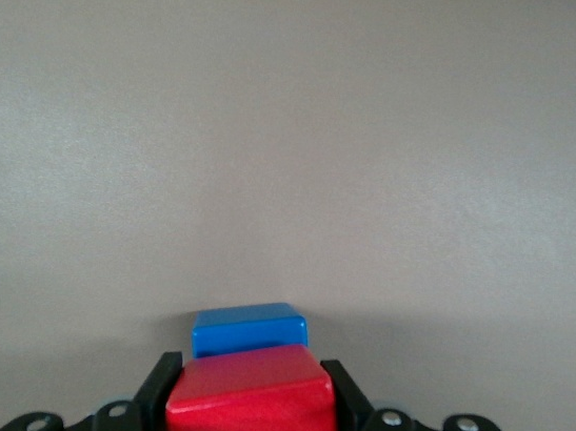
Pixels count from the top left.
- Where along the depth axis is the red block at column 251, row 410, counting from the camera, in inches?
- I'd say 4.9 inches.
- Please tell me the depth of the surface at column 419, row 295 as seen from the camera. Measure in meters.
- It's roughly 0.234 meters from the lens.
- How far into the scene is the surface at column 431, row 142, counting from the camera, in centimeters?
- About 24.2 centimeters.
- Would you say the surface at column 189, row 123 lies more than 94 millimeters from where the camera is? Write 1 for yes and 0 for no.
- 1
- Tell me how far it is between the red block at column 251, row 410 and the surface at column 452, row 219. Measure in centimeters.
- The distance is about 17.0 centimeters.
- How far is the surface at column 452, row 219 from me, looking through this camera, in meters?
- 0.241 meters or so.
